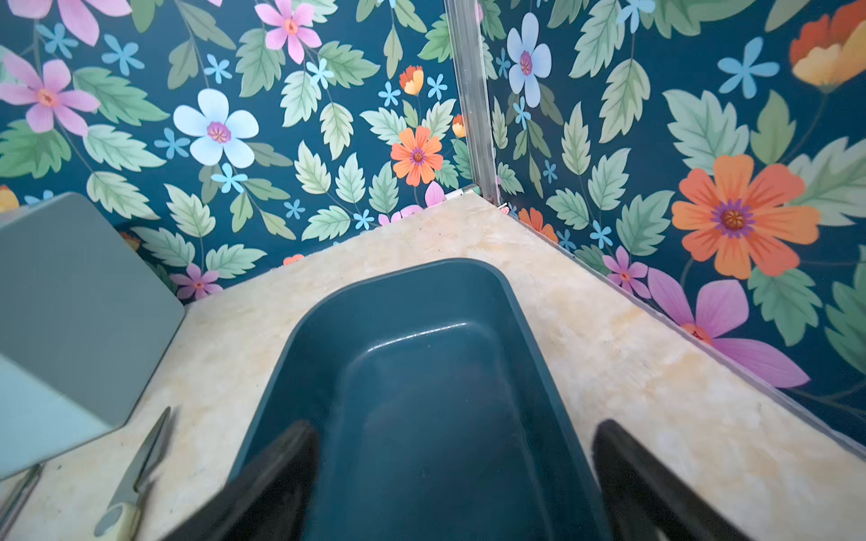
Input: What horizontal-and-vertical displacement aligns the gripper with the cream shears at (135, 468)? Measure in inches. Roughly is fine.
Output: left: 9 / down: 6
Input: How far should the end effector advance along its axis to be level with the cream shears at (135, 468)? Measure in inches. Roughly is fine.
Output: 3
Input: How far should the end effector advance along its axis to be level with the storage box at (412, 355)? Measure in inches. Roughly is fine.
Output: 6
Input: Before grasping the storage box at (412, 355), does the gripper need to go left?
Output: yes
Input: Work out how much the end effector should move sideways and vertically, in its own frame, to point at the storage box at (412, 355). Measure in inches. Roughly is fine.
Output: left: 1 / down: 4
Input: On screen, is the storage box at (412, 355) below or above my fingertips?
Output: above
